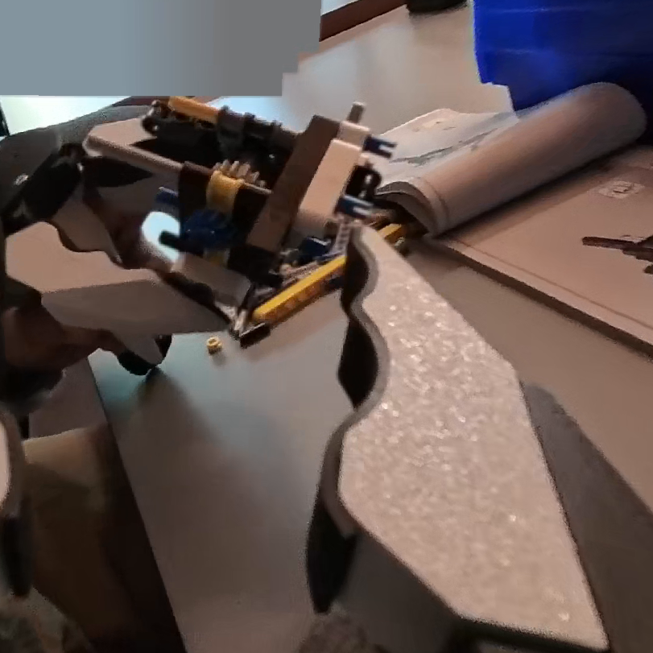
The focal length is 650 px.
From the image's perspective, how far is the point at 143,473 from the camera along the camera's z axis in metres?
0.265

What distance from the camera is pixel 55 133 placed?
256 mm

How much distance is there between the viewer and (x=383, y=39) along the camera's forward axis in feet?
2.639

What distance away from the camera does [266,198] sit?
0.164 meters
